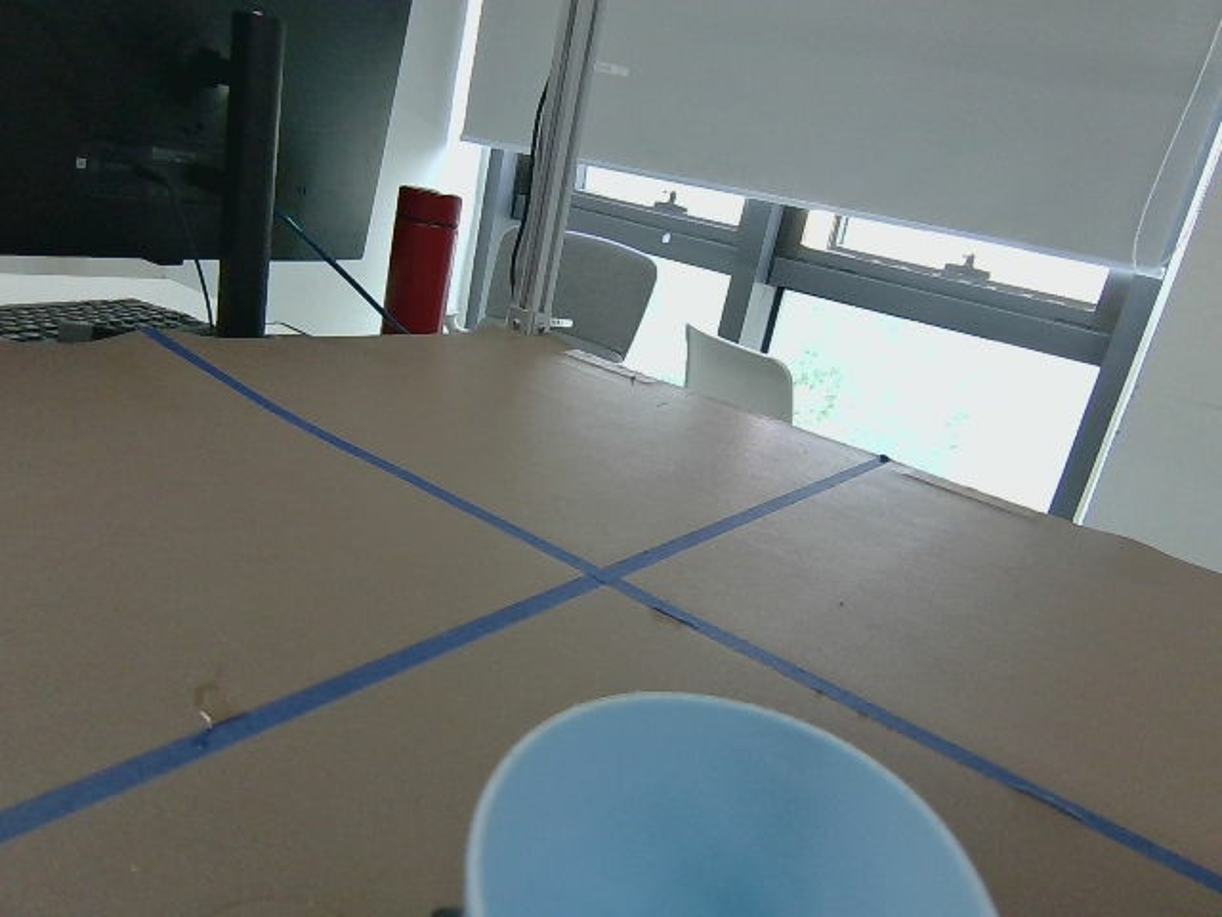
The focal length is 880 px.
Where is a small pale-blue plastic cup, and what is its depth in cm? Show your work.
Pixel: (642, 803)
Opposite edges: (478, 805), (927, 805)
Size in the image = 927 - 478 = 449 px
Actual size ≈ 8.8 cm
Depth = focal length × actual size / size in the image = 880 × 8.8 / 449 = 17.2 cm
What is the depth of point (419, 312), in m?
0.895
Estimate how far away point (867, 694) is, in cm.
34.9
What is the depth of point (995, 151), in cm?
157.3
